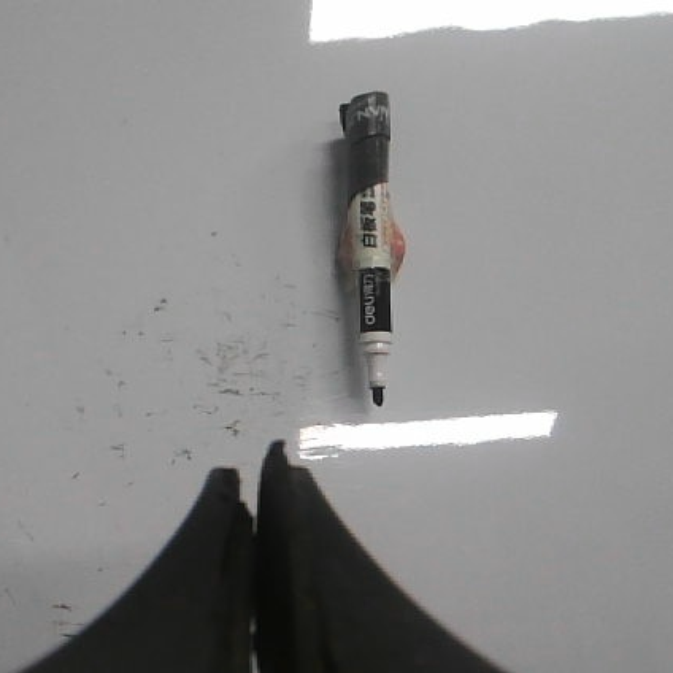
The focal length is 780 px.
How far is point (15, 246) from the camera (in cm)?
35.5
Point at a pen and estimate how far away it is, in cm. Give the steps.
Pixel: (373, 245)
Edge pixels: (372, 92), (372, 396)
Size in the image = 396 - 92 = 304 px
Physical size ≈ 13.2 cm
Depth = focal length × physical size / size in the image = 780 × 13.2 / 304 = 33.9 cm
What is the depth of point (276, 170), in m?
0.365
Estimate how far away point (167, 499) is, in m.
0.337
